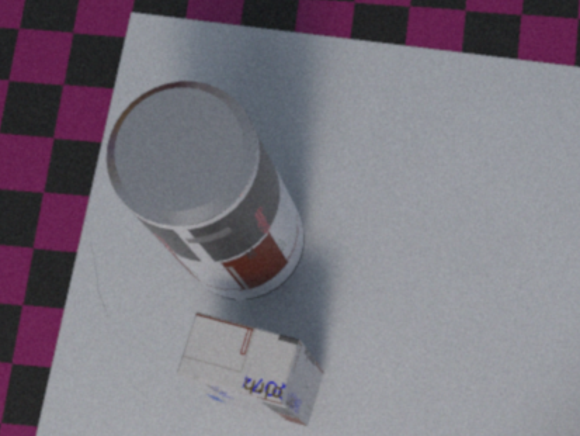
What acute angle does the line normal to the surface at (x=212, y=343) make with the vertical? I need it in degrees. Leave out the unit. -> 0
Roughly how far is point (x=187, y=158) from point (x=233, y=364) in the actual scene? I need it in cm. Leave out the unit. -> 8.4
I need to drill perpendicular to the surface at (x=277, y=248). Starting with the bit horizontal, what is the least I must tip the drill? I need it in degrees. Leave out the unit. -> 0
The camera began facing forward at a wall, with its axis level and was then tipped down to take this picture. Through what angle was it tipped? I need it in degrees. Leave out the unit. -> 73
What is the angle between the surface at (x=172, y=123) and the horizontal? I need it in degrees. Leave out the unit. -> 0
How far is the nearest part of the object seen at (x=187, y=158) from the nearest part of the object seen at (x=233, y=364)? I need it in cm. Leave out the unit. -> 1.9
